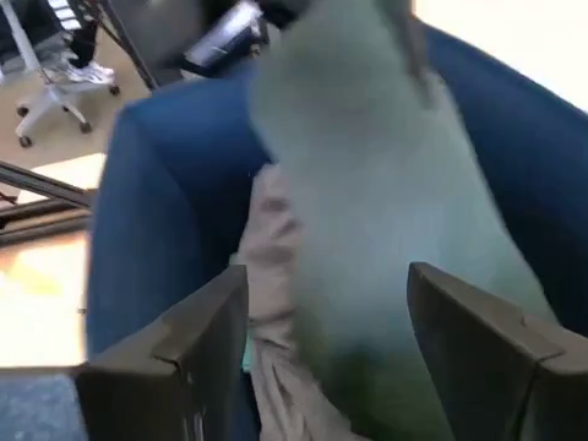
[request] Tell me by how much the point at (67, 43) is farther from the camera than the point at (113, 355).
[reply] 200.8 cm
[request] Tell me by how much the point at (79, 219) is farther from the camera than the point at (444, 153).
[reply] 44.0 cm
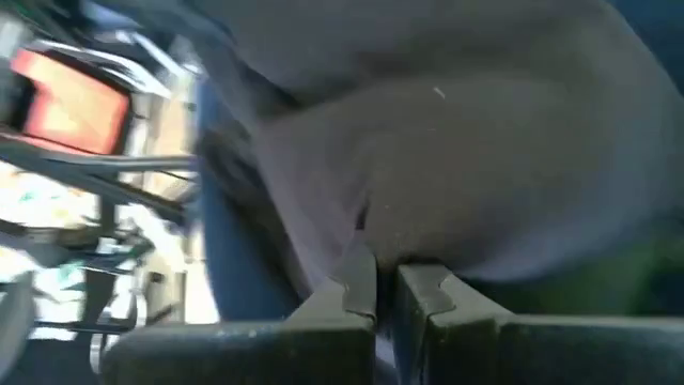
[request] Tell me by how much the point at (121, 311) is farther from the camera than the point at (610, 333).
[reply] 201.2 cm
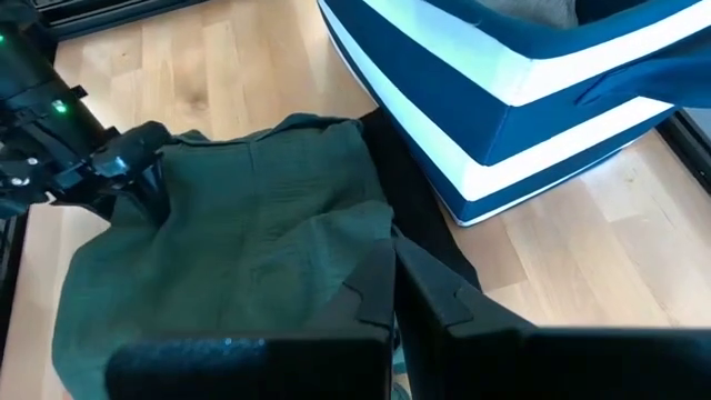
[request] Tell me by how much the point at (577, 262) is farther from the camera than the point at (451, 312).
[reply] 27.5 cm
